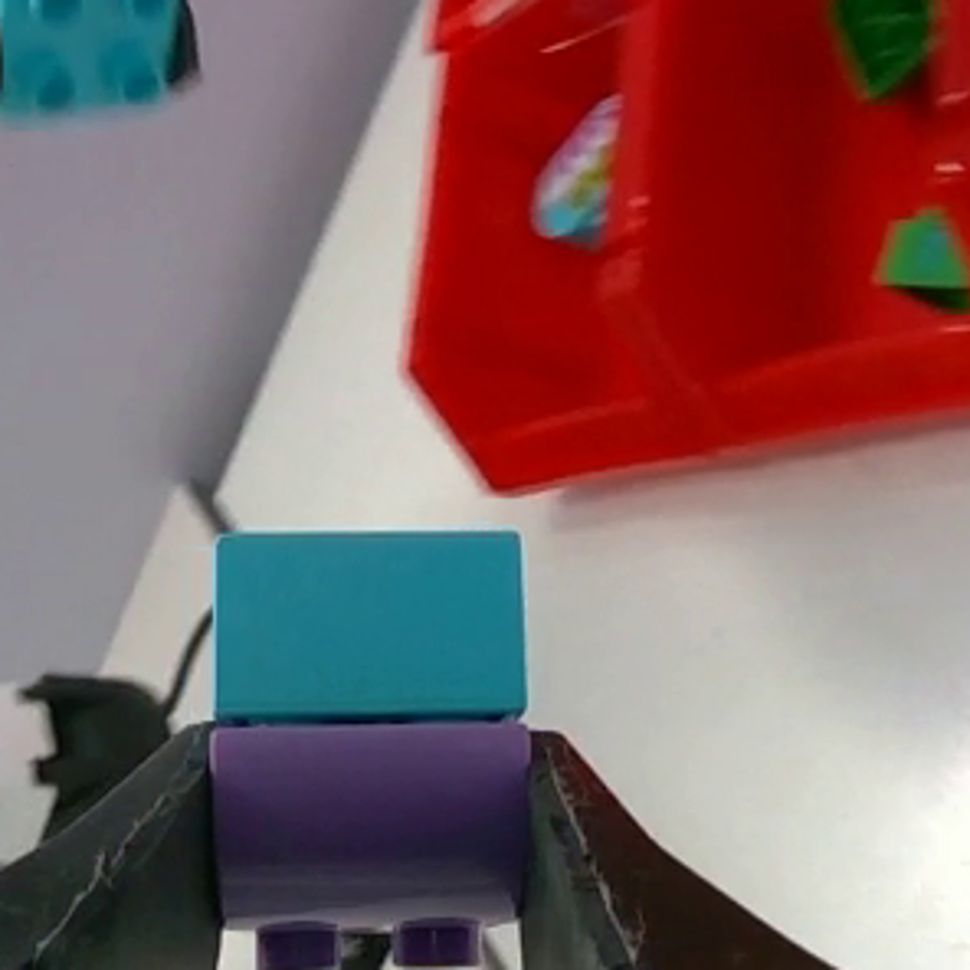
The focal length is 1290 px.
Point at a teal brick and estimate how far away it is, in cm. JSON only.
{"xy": [342, 627], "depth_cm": 13.3}
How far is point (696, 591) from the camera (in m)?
0.461
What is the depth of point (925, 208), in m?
0.399
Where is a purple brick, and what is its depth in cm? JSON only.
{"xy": [349, 824], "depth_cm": 13.0}
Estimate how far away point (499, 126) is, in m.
0.512
